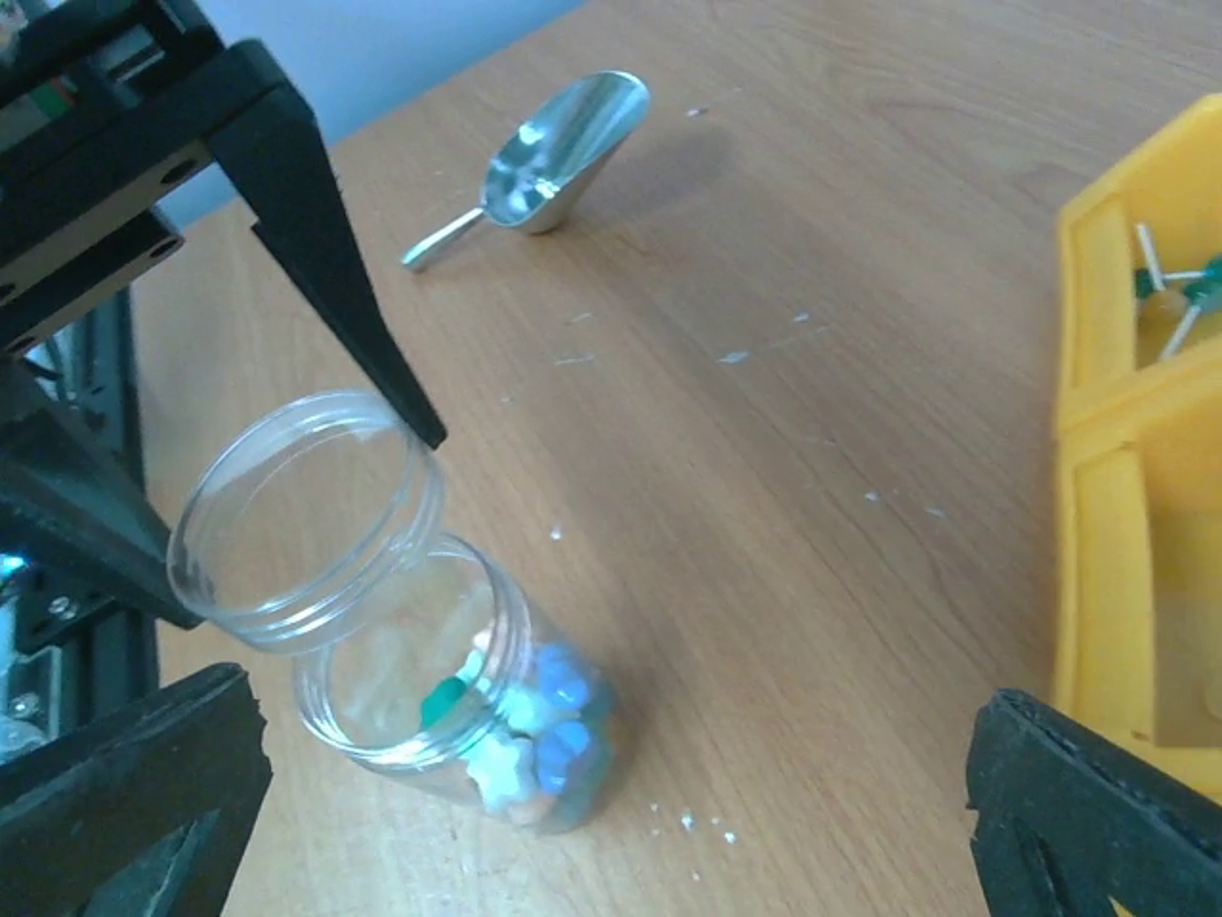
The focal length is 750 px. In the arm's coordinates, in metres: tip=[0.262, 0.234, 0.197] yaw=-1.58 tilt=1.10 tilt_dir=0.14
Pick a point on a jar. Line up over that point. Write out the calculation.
Jar: pixel (401, 686)
Where the gripper would land: (783, 889)
Offset right in the picture ~ -0.083 m
Offset up in the picture ~ 0.037 m
Picture right, in the arm's axes = (cos(yaw), sin(yaw)) = (cos(-1.58), sin(-1.58)) = (-0.009, -1.000)
Picture up, in the arm's axes = (-sin(yaw), cos(yaw)) = (1.000, -0.009)
Move = offset right * picture right + offset up * picture up = -0.083 * (-0.009, -1.000) + 0.037 * (1.000, -0.009) = (0.038, 0.083) m
Goal = tip + move = (0.262, 0.234) + (0.038, 0.083) = (0.300, 0.317) m
Distance to move = sqrt(0.038**2 + 0.083**2) = 0.091 m
Lined up to begin with (within 0.02 m)? 0.091 >= 0.02, so no
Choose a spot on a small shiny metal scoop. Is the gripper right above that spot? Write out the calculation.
Small shiny metal scoop: pixel (558, 151)
Where the gripper would land: (783, 889)
Offset right in the picture ~ -0.085 m
Offset up in the picture ~ 0.386 m
Picture right, in the arm's axes = (cos(yaw), sin(yaw)) = (cos(-1.58), sin(-1.58)) = (-0.009, -1.000)
Picture up, in the arm's axes = (-sin(yaw), cos(yaw)) = (1.000, -0.009)
Move = offset right * picture right + offset up * picture up = -0.085 * (-0.009, -1.000) + 0.386 * (1.000, -0.009) = (0.387, 0.082) m
Goal = tip + move = (0.262, 0.234) + (0.387, 0.082) = (0.649, 0.316) m
Distance to move = sqrt(0.387**2 + 0.082**2) = 0.396 m
Lined up (within 0.02 m)? 0.396 >= 0.02, so no
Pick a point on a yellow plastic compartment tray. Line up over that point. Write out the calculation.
Yellow plastic compartment tray: pixel (1138, 415)
Where the gripper would land: (783, 889)
Offset right in the picture ~ 0.133 m
Offset up in the picture ~ 0.123 m
Picture right, in the arm's axes = (cos(yaw), sin(yaw)) = (cos(-1.58), sin(-1.58)) = (-0.009, -1.000)
Picture up, in the arm's axes = (-sin(yaw), cos(yaw)) = (1.000, -0.009)
Move = offset right * picture right + offset up * picture up = 0.133 * (-0.009, -1.000) + 0.123 * (1.000, -0.009) = (0.122, -0.134) m
Goal = tip + move = (0.262, 0.234) + (0.122, -0.134) = (0.384, 0.100) m
Distance to move = sqrt(0.122**2 + (-0.134)**2) = 0.181 m
Lined up to begin with (within 0.02 m)? 0.181 >= 0.02, so no
